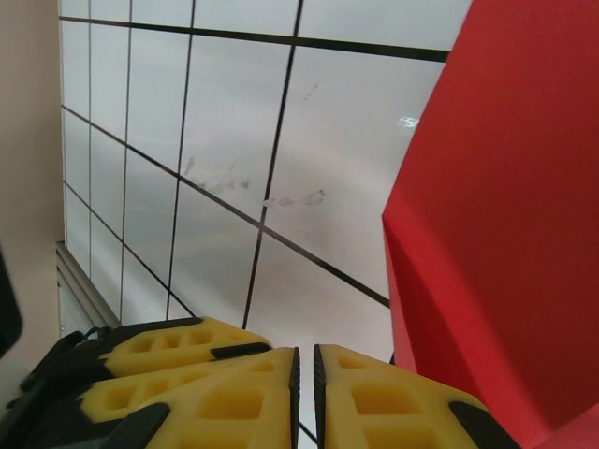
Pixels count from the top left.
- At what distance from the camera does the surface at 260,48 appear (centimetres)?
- 20 centimetres
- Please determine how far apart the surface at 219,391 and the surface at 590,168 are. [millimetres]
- 101 millimetres
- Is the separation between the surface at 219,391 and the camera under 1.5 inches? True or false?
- false
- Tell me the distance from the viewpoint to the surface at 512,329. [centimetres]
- 11 centimetres
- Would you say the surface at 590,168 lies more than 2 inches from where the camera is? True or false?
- true
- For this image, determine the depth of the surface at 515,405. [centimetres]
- 11 centimetres
